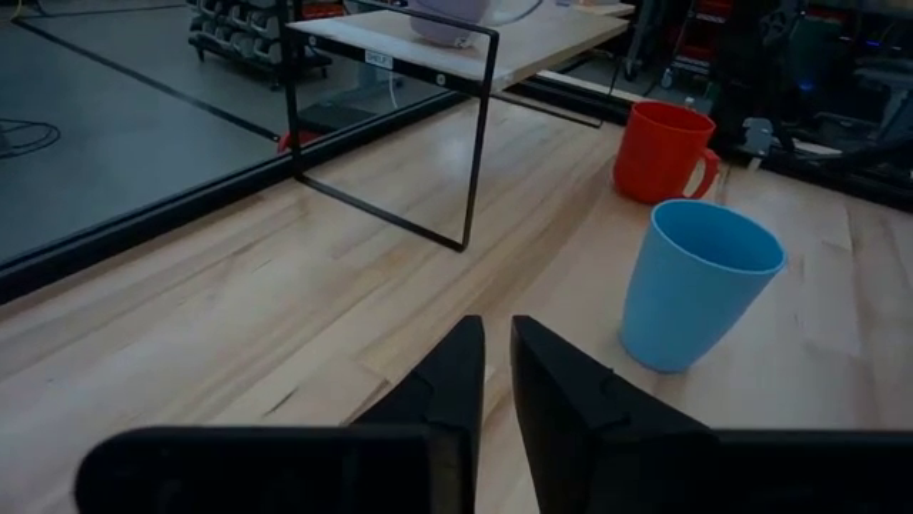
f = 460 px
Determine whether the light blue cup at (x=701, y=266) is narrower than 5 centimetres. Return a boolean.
false
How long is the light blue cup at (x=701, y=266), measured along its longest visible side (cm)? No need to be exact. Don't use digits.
eleven centimetres
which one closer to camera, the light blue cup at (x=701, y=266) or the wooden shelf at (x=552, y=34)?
the light blue cup
